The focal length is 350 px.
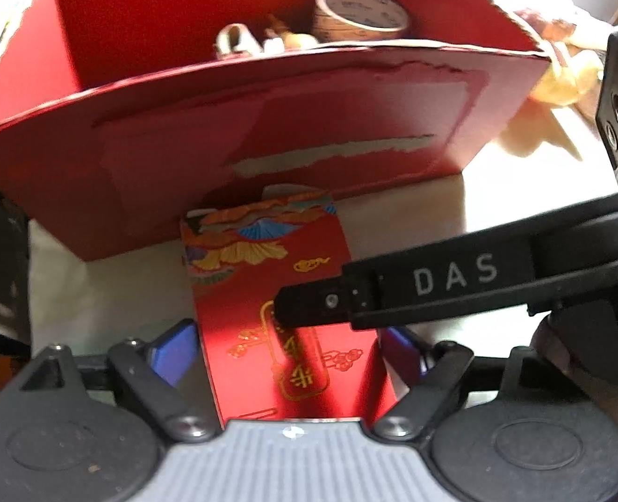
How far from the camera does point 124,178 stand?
13.4 cm

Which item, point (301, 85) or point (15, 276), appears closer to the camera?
point (301, 85)

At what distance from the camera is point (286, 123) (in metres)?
0.139

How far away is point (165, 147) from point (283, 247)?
74mm

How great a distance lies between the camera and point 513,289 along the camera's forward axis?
64 mm

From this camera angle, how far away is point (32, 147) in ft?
0.310

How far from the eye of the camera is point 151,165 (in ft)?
0.437

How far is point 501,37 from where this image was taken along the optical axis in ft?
0.558

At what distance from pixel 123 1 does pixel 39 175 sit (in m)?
0.185

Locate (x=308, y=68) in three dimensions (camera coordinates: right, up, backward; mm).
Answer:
(0, 66, -114)

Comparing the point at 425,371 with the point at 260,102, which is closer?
the point at 425,371

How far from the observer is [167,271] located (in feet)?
0.658

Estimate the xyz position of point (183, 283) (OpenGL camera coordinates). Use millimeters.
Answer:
(-75, -20, -199)

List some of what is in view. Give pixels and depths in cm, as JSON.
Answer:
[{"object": "large open red carton", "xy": [285, 116], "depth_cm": 13.5}, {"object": "tape roll", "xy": [360, 13], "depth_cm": 27.8}]

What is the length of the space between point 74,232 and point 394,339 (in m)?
0.167

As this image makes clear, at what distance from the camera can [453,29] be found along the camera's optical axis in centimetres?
20.7

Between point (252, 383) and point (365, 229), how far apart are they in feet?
0.418

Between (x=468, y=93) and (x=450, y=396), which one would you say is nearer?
(x=450, y=396)
